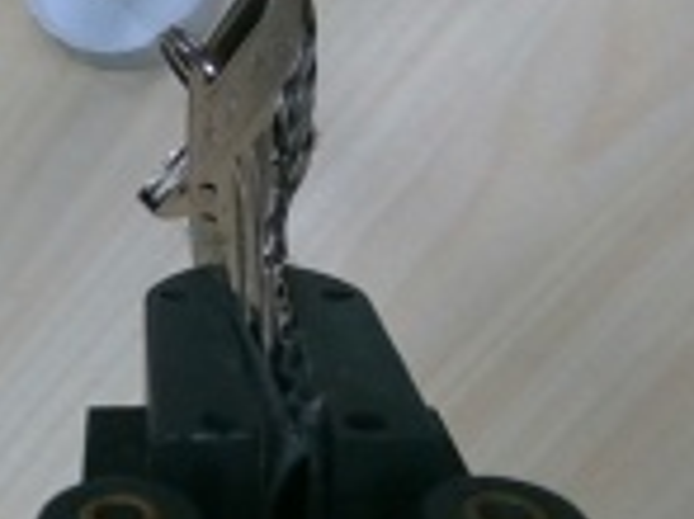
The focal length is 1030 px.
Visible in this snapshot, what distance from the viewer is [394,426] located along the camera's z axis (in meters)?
0.08

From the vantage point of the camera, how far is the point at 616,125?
11.33 inches

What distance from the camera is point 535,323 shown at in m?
0.28

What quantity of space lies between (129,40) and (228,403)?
0.22m

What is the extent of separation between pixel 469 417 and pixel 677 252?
68mm

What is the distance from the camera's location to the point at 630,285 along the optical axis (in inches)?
11.14

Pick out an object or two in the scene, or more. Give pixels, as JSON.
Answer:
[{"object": "silvery key", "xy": [247, 139]}]

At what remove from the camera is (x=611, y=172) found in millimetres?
286

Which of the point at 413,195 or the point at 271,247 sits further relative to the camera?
the point at 413,195

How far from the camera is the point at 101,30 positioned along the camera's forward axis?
11.34 inches

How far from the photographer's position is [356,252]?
29.0 cm

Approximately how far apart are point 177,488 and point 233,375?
1.4 centimetres

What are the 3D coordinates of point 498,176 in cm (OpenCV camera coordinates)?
(3.9, -2.2, 28.9)

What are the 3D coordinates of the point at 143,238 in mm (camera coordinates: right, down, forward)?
(-60, -6, 295)

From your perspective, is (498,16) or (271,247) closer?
(271,247)

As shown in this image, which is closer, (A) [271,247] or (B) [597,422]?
(A) [271,247]

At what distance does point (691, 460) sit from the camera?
0.909 ft
